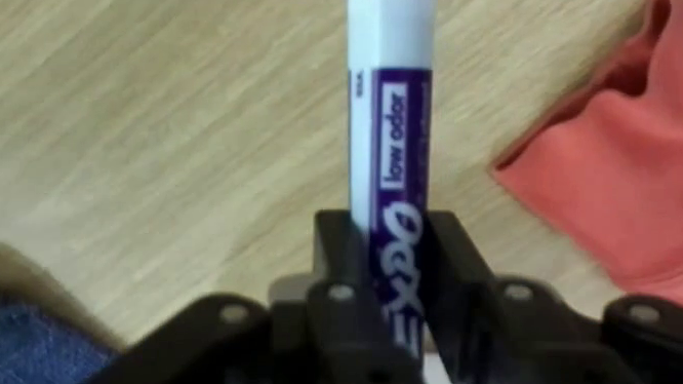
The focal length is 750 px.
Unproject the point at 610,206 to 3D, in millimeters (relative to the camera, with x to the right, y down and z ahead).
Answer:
(100, 5, 298)

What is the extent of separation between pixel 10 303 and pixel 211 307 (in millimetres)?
200

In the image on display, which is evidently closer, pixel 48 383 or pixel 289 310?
pixel 289 310

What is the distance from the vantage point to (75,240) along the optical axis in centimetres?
29.0

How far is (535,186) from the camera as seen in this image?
30.1 cm

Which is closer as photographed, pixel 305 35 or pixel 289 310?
pixel 289 310

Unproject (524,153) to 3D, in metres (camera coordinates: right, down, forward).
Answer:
(0.069, -0.015, 0.299)

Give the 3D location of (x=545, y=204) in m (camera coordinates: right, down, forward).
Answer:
(0.078, 0.005, 0.304)

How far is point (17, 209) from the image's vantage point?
0.278 meters

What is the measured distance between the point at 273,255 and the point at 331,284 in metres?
0.182

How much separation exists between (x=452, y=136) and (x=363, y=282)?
17.2 cm

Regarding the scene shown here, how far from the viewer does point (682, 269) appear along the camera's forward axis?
308 mm

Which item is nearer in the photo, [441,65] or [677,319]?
[677,319]

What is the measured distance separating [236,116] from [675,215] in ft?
0.550

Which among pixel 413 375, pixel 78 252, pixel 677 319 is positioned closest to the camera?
pixel 413 375

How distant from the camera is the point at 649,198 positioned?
29.6cm

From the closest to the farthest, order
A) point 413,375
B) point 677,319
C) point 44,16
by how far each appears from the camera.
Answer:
1. point 413,375
2. point 677,319
3. point 44,16

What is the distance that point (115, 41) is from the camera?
25.3cm

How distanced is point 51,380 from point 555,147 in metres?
0.220

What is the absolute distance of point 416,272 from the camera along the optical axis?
160 mm

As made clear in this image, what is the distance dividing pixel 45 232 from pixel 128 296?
0.045m

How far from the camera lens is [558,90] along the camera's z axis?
298 millimetres

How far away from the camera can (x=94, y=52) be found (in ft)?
0.833
